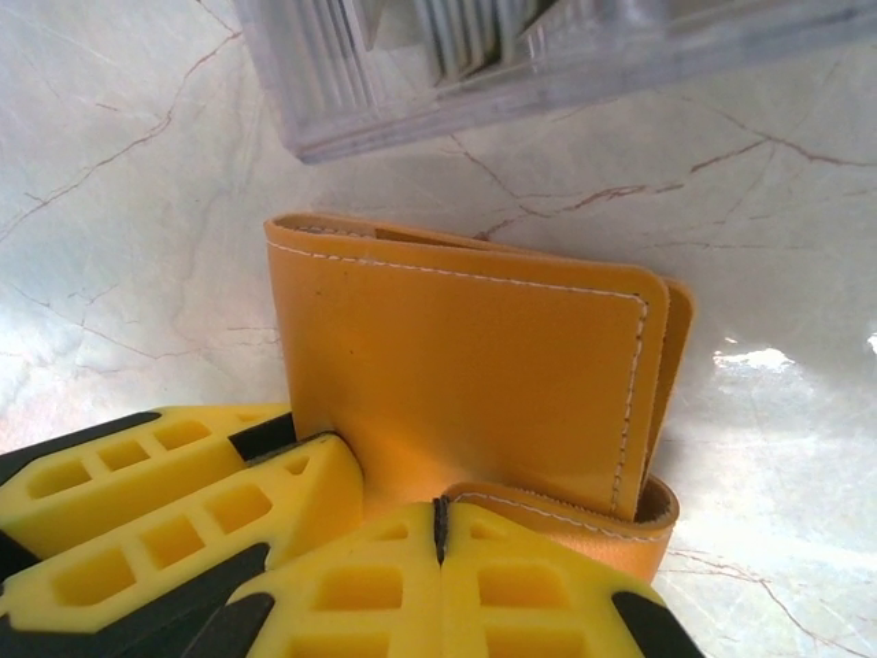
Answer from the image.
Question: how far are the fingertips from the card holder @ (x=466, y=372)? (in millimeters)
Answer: 28 mm

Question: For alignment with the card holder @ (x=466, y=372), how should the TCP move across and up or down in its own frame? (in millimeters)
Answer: 4 mm to the right, then 26 mm up

